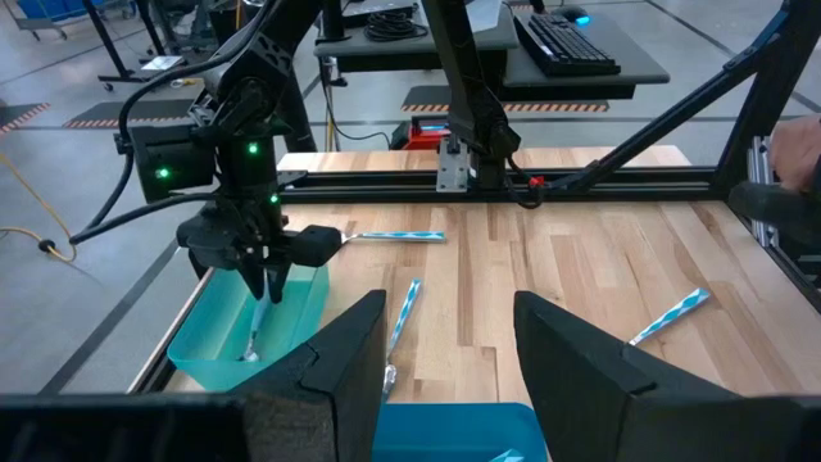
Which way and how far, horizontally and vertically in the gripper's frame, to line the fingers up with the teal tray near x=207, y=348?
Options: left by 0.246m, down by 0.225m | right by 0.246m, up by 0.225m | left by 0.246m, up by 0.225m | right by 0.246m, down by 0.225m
left by 0.246m, down by 0.225m
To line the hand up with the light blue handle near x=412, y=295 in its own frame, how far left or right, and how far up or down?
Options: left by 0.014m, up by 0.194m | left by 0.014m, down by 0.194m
left by 0.014m, down by 0.194m
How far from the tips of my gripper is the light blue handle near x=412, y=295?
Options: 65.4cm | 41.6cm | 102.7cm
41.6cm
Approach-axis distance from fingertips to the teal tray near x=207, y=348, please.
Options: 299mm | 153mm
299mm
